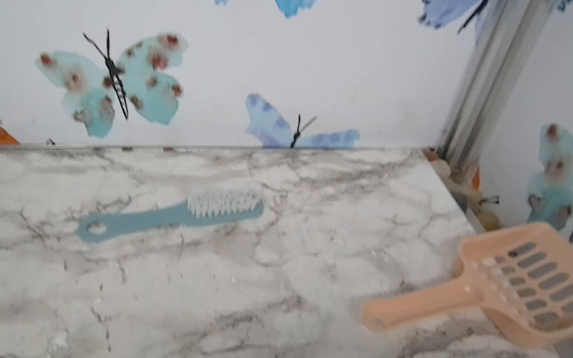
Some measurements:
Relative to the spot at x=4, y=228, how far back does the spot at x=425, y=179 sit?
Answer: About 135 millimetres
depth check: the scoop at x=535, y=287 vs the spot at x=53, y=303, which is farther
Answer: The scoop at x=535, y=287
From the camera's viewpoint, is the spot at x=417, y=44 closer in than the spot at x=402, y=291? Yes or no?
Answer: No
the camera and the brush at x=171, y=217 less than 600 millimetres apart? Yes or no?
Answer: Yes
How long would a straight line from the brush at x=171, y=217 to the scoop at x=535, y=287 be?
Answer: About 298 millimetres
Which is closer to where the photo was taken from, the spot at x=387, y=60 or the spot at x=572, y=215?
Answer: The spot at x=572, y=215
What is the true 3D distance from the spot at x=387, y=60 to the spot at x=4, y=228?
Answer: About 398 millimetres
